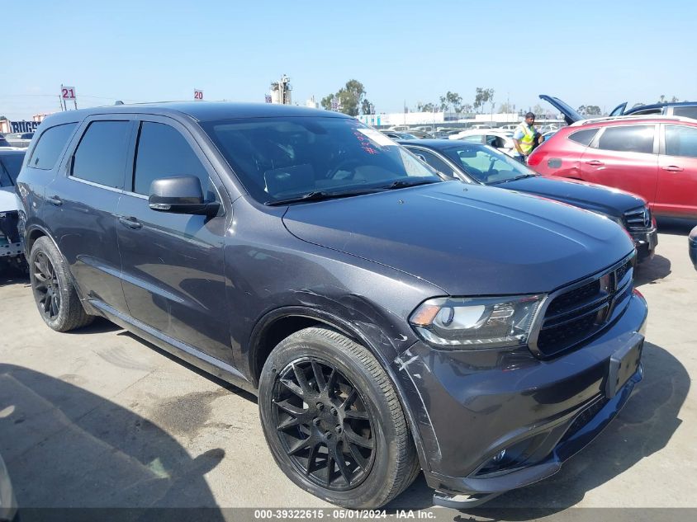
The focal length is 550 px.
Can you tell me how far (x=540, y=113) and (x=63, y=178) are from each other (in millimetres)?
77938

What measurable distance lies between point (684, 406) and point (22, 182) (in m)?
5.30

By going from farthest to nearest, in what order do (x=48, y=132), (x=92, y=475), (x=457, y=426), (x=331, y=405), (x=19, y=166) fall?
(x=19, y=166) > (x=48, y=132) > (x=92, y=475) > (x=331, y=405) > (x=457, y=426)

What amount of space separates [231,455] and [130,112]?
2.34 metres

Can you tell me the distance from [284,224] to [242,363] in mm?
796

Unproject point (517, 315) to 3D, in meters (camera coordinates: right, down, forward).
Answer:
(0.64, 0.21, 2.10)

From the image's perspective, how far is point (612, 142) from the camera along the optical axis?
7.86 metres

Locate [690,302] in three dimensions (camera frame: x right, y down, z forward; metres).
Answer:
(3.13, 0.38, 5.03)

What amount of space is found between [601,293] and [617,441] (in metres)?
1.02

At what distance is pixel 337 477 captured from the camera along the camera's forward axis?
99.8 inches

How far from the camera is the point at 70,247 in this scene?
164 inches

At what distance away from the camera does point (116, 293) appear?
379cm

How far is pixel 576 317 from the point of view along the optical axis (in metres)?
2.29

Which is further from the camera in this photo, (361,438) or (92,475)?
(92,475)

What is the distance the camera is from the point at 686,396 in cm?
336

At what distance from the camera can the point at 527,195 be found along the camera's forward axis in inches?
134

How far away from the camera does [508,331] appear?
6.84ft

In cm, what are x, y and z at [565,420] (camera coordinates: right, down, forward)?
(87, 64, 219)

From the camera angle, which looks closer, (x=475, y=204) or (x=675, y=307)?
(x=475, y=204)

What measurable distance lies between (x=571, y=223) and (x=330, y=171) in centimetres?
138

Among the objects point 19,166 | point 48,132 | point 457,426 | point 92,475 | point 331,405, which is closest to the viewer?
point 457,426

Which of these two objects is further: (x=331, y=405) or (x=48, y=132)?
(x=48, y=132)

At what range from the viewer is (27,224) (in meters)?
4.77
